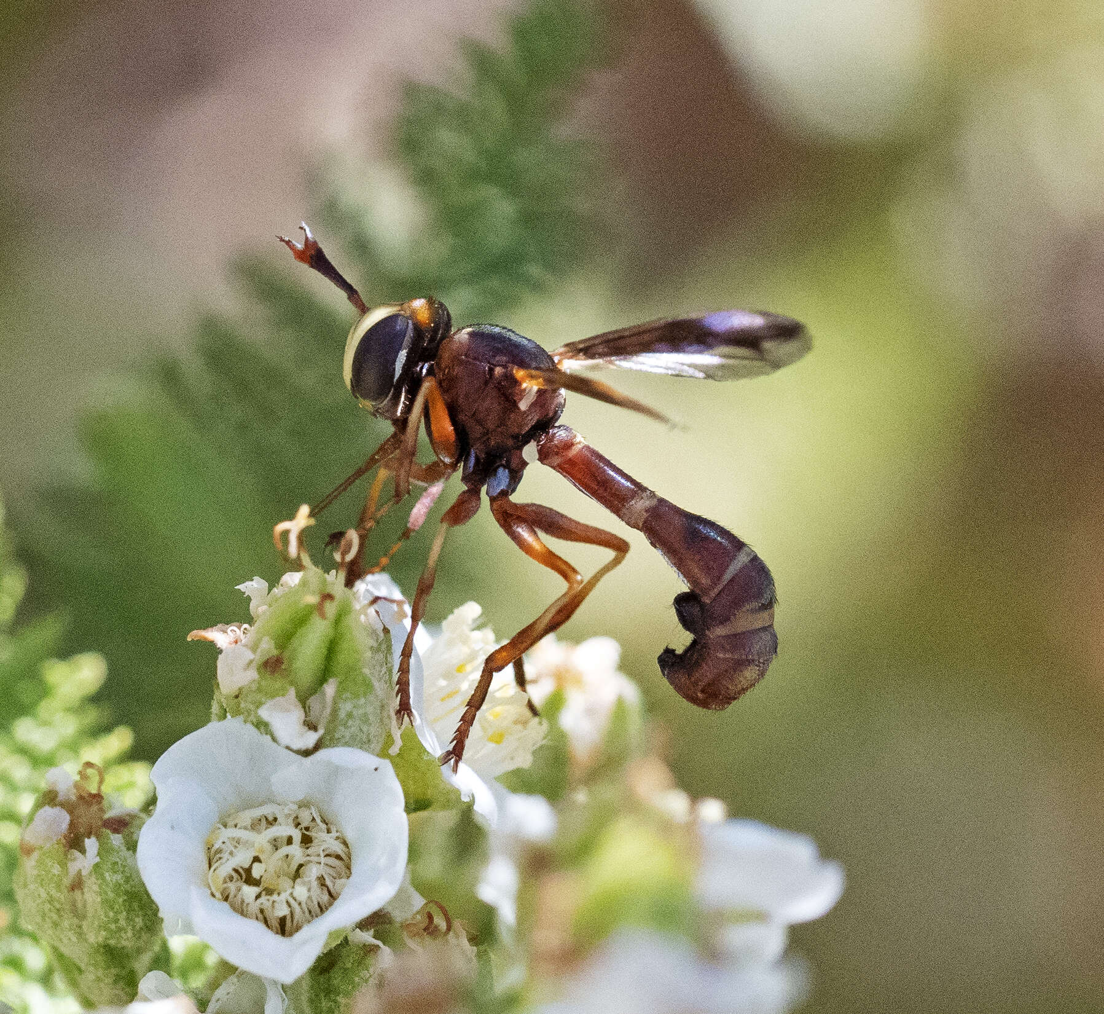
The photo places the thick-headed fly at (519, 429) at a depth of 49 millimetres.
The distance separating the white flower at (271, 845) and the thick-headed fly at (519, 429) is roughly 16 millimetres.
